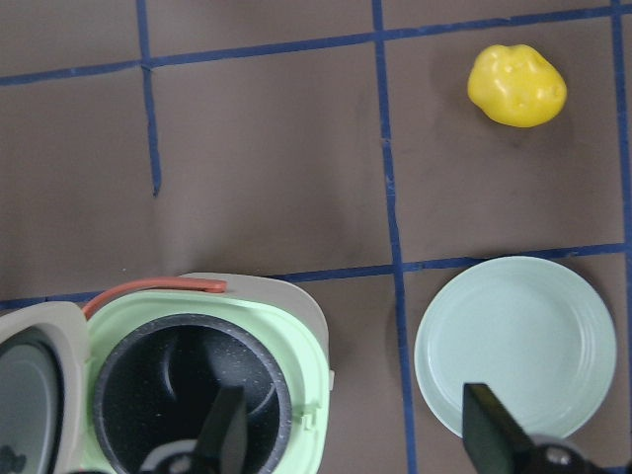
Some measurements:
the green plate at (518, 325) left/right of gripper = right
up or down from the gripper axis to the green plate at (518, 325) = down
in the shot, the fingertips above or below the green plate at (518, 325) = below
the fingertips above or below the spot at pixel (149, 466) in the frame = above
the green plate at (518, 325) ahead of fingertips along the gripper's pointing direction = 30.4 centimeters
